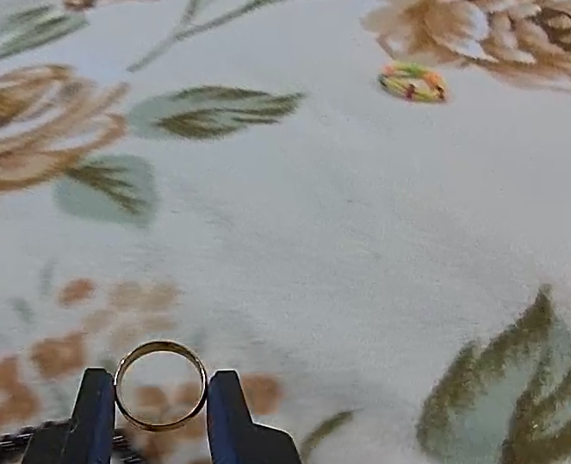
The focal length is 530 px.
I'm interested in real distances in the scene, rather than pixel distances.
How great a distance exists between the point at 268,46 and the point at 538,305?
17.4 centimetres

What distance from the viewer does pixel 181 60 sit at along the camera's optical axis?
9.90 inches

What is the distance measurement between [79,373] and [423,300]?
11.0cm

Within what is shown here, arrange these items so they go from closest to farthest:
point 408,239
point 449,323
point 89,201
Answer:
point 449,323, point 408,239, point 89,201

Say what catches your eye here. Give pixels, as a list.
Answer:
- gold ring (159,386)
- small multicoloured ring (412,82)

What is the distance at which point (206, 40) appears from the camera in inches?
10.31

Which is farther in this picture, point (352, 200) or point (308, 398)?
point (352, 200)

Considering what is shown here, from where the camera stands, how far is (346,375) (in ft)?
0.485

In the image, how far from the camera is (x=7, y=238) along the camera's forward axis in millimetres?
188

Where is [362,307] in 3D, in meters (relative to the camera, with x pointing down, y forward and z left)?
(0.023, 0.161, -0.024)

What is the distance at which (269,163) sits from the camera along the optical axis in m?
0.202

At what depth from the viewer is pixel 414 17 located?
0.265 meters

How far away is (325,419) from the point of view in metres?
0.140

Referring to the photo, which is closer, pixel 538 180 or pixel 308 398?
pixel 308 398

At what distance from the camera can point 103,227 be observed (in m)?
0.188

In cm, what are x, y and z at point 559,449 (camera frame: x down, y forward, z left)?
(5.8, 12.6, -8.0)

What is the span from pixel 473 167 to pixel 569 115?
0.067 meters

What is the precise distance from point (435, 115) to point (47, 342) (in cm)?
17.3
